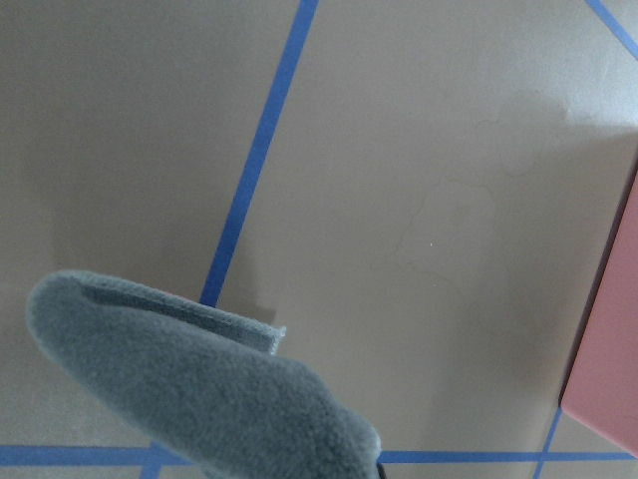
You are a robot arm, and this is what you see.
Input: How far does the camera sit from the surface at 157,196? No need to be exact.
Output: 230 millimetres
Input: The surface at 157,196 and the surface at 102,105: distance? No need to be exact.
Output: 48 millimetres
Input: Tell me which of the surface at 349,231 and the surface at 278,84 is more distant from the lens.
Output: The surface at 349,231
